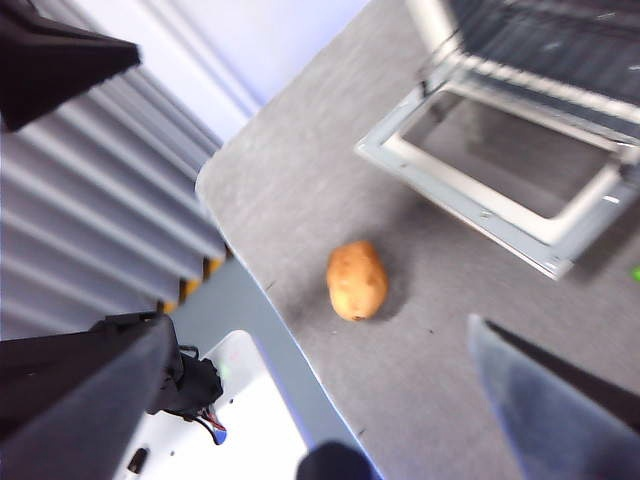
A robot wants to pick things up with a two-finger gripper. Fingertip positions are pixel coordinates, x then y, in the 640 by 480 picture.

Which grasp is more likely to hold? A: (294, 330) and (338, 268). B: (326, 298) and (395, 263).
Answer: B

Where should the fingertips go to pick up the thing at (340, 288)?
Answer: [[329, 296], [395, 271]]

